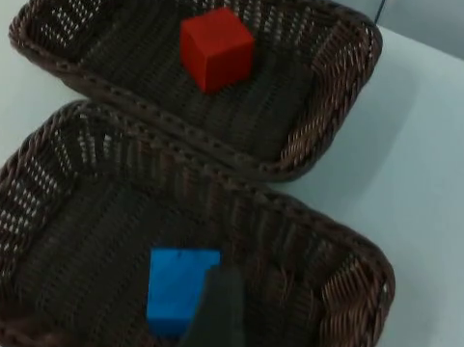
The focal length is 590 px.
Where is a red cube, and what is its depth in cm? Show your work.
Position in the image: (216, 47)
Opposite edges: (202, 14), (232, 83)
Size in the image = sqrt((232 - 202)^2 + (83 - 14)^2) = 75 px
Actual size ≈ 6.7 cm
Distance from the camera = focal length * actual size / size in the image = 590 * 6.7 / 75 = 52.7 cm
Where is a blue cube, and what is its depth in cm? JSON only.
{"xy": [177, 289], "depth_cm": 39.9}
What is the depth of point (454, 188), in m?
0.504
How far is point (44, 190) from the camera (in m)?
0.476
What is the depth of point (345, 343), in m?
0.386
